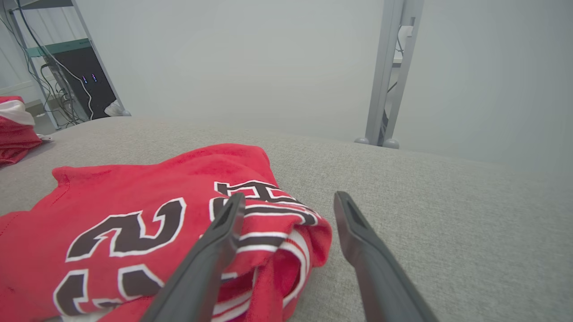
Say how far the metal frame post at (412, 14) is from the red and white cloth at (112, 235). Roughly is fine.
57 cm.

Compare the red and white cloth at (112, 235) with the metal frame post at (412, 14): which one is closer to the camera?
The red and white cloth.

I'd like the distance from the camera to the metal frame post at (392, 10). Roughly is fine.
42 cm.

